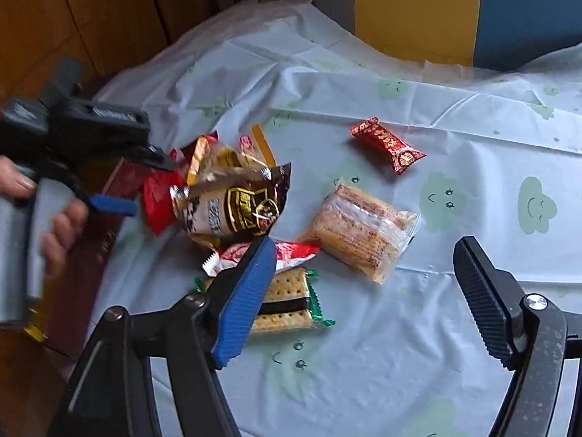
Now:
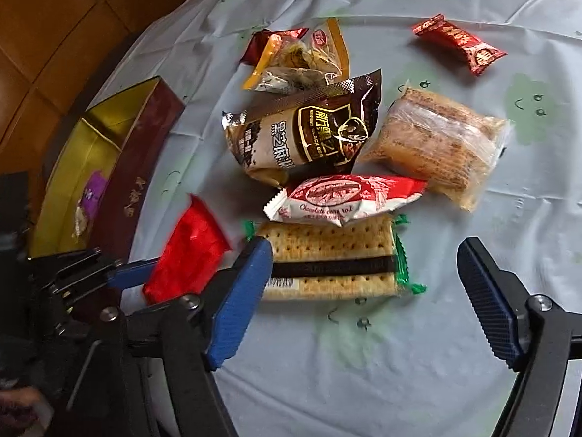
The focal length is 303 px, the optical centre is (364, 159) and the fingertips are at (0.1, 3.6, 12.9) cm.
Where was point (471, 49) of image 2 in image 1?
[396, 151]
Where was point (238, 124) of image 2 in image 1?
[182, 196]
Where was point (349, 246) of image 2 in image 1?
[275, 292]
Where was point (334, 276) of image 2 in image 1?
[266, 315]
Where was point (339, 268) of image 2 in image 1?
[269, 309]
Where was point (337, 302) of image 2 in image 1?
[274, 341]
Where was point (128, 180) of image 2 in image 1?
[100, 231]
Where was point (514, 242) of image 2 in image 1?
[420, 306]
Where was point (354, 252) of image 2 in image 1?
[279, 296]
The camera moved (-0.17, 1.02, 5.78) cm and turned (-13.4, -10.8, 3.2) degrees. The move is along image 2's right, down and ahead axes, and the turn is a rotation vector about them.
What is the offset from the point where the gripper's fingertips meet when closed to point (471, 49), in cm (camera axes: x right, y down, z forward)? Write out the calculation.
In image 1: (396, 151)
Lens distortion: too large to triangulate
Estimated depth ≈ 22.5 cm
Right of the camera ≈ 8.8 cm
Down from the camera ≈ -8.9 cm
Offset = (right, down, depth) − fingertips = (8.8, -8.9, 22.5) − (0.1, 3.6, 12.9) = (8.7, -12.5, 9.6) cm
Would closing now pinch that exact spot? no
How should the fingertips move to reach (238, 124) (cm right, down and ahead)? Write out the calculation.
In image 1: (182, 196)
Lens distortion: too large to triangulate
Estimated depth ≈ 20.5 cm
Right of the camera ≈ -9.1 cm
Down from the camera ≈ -2.5 cm
Offset = (right, down, depth) − fingertips = (-9.1, -2.5, 20.5) − (0.1, 3.6, 12.9) = (-9.2, -6.1, 7.6) cm
Would closing now pinch that exact spot? no
